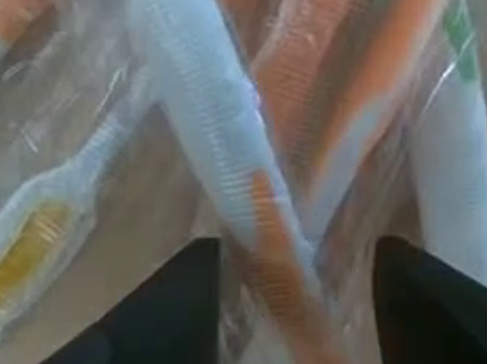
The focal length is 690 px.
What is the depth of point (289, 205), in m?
0.10
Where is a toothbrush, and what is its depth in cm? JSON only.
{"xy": [182, 36], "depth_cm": 9.6}
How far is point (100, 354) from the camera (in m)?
0.07
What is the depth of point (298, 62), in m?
0.11
